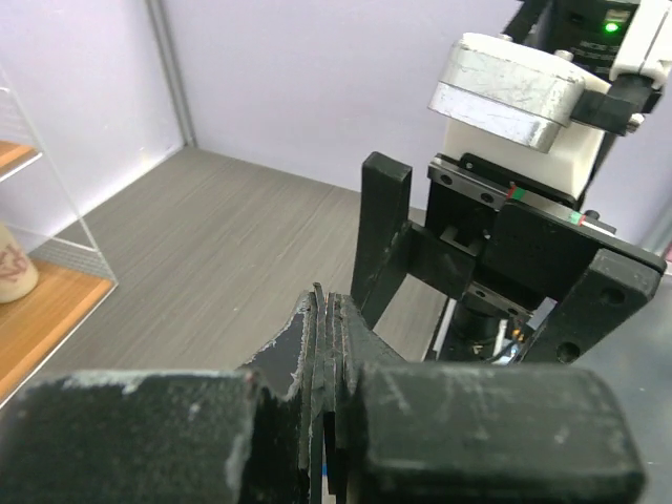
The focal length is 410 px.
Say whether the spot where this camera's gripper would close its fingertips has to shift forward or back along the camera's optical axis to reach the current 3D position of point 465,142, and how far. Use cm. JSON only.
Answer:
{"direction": "forward", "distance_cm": 2.4}

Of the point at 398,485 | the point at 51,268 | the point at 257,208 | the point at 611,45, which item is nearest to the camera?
the point at 398,485

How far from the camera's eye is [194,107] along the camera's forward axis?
96.5 cm

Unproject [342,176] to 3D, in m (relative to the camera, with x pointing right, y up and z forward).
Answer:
(0.013, 0.169, 0.905)

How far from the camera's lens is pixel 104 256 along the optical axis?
28.27 inches

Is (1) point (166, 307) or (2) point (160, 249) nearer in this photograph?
(1) point (166, 307)

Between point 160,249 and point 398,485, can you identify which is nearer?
point 398,485

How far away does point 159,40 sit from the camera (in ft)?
2.832

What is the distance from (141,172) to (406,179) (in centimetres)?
88.5

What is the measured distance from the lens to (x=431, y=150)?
2.551ft

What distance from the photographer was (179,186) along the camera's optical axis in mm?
881

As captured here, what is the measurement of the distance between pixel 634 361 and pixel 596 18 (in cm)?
56.8

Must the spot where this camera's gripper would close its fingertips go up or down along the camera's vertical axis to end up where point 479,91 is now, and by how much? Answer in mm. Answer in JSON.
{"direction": "up", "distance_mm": 68}

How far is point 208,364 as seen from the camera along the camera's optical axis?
563 mm

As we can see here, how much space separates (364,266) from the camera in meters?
0.207

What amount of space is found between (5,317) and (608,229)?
29.63 inches

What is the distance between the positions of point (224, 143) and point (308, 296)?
0.939 metres

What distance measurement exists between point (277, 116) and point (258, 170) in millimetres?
127

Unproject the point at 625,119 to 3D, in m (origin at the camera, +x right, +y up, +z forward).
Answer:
(0.082, 0.039, 0.116)

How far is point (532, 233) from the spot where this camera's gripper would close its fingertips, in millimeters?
89

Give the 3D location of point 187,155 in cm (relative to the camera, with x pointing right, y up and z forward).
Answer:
(-35.5, 23.3, 97.5)

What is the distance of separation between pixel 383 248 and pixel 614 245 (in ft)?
0.306

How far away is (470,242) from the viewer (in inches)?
8.27

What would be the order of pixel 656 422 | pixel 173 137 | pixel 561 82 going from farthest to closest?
1. pixel 173 137
2. pixel 656 422
3. pixel 561 82

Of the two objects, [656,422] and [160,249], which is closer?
[656,422]

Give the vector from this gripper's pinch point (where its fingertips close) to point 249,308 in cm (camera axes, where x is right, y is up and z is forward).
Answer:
(-13.2, -6.5, 48.7)

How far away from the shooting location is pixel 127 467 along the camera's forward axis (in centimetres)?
3.0
